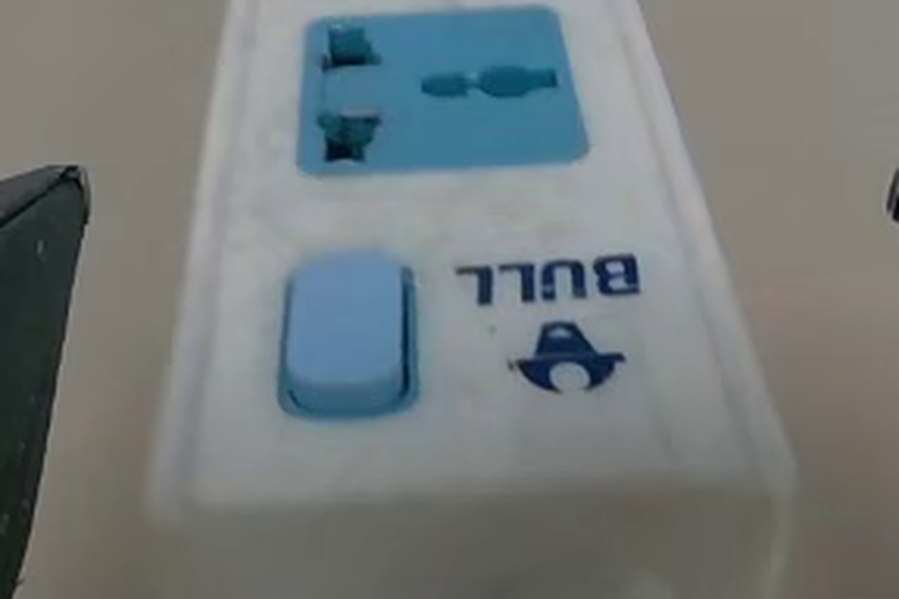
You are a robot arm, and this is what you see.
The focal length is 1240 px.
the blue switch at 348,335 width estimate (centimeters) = 1.1
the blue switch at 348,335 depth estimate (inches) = 4.4
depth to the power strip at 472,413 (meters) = 0.107
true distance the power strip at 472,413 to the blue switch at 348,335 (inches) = 0.5
